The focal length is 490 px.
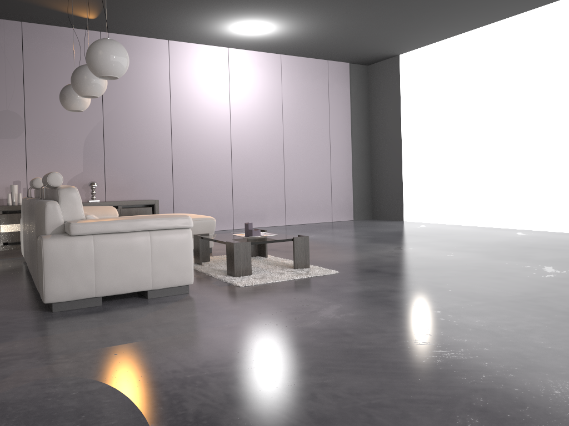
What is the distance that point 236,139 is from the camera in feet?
26.8

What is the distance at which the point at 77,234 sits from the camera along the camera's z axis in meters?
2.98

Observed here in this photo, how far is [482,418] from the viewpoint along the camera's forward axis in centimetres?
149

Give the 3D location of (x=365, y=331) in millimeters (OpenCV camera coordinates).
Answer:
(394, 696, 2397)

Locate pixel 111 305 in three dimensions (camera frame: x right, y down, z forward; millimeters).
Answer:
(-1083, 731, 3080)

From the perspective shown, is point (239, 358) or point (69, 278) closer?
point (239, 358)

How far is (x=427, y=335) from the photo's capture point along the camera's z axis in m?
2.31

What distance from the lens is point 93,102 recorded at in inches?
277

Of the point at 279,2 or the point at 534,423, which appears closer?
the point at 534,423

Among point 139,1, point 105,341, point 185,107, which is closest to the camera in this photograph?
point 105,341

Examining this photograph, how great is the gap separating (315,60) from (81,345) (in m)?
7.50

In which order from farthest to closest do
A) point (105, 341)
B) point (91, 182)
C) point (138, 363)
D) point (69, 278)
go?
point (91, 182)
point (69, 278)
point (105, 341)
point (138, 363)

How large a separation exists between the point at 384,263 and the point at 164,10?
4.27 metres

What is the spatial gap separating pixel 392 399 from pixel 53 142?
6.36 metres

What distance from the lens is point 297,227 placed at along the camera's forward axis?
8.17m

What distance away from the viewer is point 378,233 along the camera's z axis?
6.93 meters

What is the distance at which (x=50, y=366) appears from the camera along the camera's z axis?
2.03 m

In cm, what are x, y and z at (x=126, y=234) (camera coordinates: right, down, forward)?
(-101, 29, 314)

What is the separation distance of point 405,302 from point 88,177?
5.41 metres

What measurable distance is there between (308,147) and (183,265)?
19.1 ft

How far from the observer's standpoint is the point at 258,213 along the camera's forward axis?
8.34 metres

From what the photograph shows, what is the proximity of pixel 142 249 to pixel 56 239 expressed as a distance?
51cm
